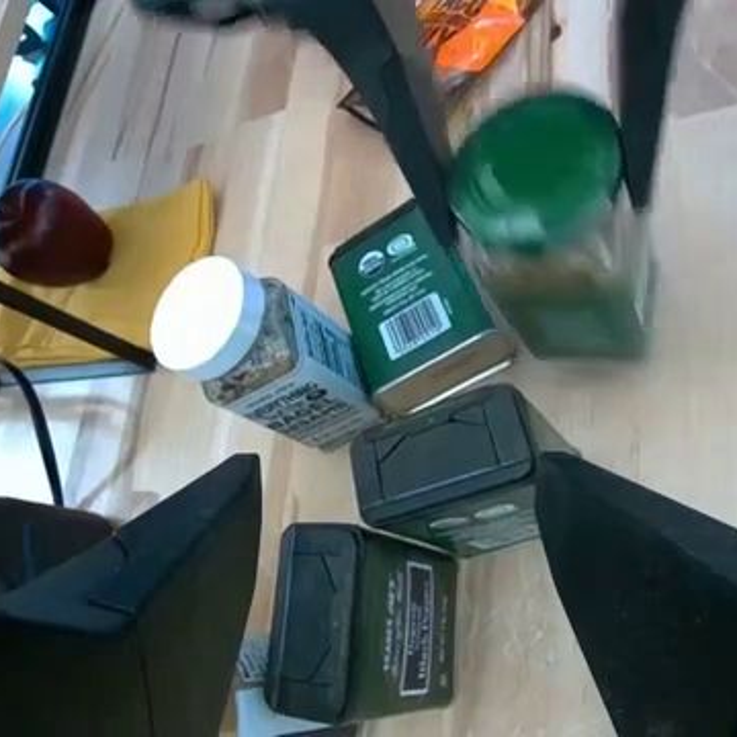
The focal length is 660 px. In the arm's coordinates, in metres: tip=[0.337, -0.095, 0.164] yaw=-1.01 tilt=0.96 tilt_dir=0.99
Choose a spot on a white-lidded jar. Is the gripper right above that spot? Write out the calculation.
White-lidded jar: pixel (246, 351)
Going straight down, the gripper lands at: (591, 617)
Error right in the picture ≈ -0.082 m
Error up in the picture ≈ 0.083 m
Picture right, in the arm's axes = (cos(yaw), sin(yaw)) = (cos(-1.01), sin(-1.01)) = (0.532, -0.847)
Picture up, in the arm's axes = (-sin(yaw), cos(yaw)) = (0.847, 0.532)
Move = error right * picture right + error up * picture up = -0.082 * (0.532, -0.847) + 0.083 * (0.847, 0.532) = (0.027, 0.114) m
Target = tip + move = (0.337, -0.095) + (0.027, 0.114) = (0.364, 0.019) m
Length of the move = sqrt(0.027^2 + 0.114^2) = 0.117 m
Lined up (within 0.02 m)? 0.117 >= 0.02, so no
